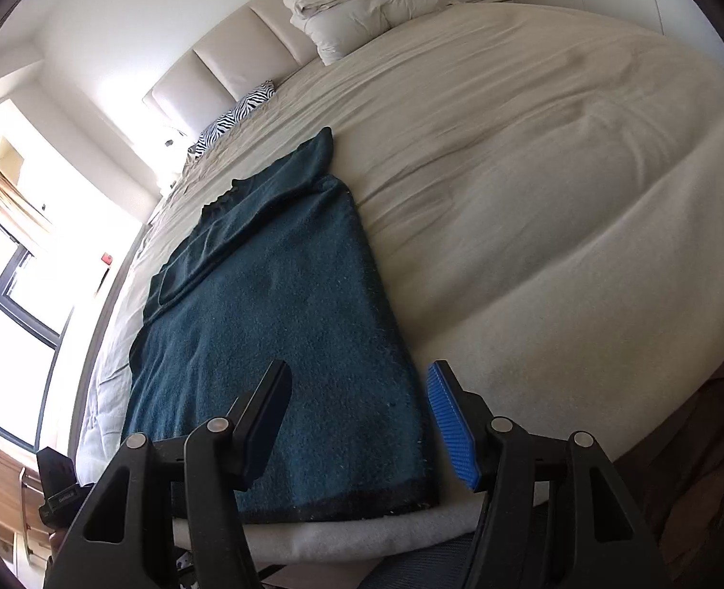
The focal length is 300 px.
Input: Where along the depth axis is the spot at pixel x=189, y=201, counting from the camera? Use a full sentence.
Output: The distance between the lens and the spot at pixel x=189, y=201 is 79.2 centimeters.
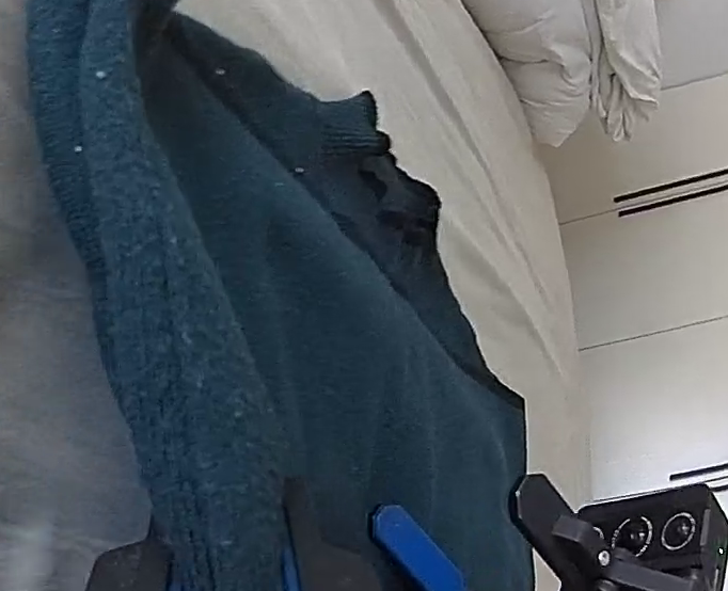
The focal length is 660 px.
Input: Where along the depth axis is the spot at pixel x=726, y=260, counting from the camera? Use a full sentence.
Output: The distance between the lens and the spot at pixel x=726, y=260 is 190.5 centimeters.
